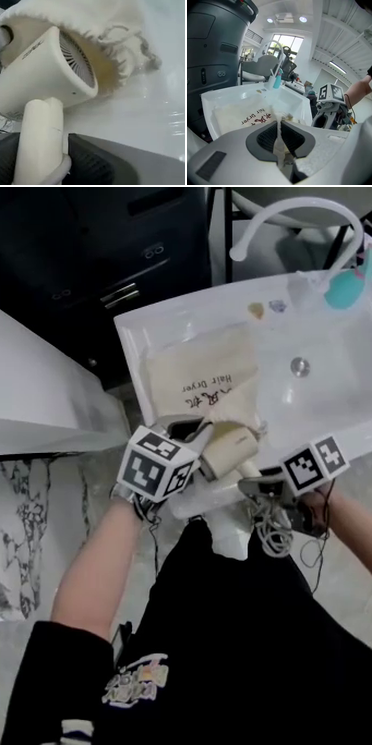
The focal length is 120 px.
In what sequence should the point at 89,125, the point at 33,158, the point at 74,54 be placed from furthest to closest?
the point at 89,125 > the point at 74,54 > the point at 33,158

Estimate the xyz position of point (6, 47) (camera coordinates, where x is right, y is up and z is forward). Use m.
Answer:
(-0.104, 0.055, 0.117)

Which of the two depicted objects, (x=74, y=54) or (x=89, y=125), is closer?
(x=74, y=54)

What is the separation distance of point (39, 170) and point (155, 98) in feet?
0.459

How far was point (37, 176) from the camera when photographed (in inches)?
2.81

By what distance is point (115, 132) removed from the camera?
167mm

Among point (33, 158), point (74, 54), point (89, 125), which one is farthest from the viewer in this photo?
point (89, 125)

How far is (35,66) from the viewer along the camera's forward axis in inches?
2.94

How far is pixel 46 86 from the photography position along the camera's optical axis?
8.2 centimetres

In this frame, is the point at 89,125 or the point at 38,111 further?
the point at 89,125

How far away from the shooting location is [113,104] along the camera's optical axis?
0.169m

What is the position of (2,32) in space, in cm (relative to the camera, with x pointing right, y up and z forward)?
(-9.9, 6.8, 10.0)

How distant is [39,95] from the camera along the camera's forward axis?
0.291ft

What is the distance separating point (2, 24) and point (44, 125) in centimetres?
12.5

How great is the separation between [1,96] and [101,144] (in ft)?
0.311

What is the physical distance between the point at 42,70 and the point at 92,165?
0.232 ft

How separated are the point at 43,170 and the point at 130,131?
0.116 metres

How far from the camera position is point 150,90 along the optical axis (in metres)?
0.152

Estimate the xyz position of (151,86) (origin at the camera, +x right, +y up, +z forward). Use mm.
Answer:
(71, 6, 152)

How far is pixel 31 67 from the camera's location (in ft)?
0.249

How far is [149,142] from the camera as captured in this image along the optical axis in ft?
0.492

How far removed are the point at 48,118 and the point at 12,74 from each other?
4.7 centimetres

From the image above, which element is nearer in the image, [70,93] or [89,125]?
[70,93]
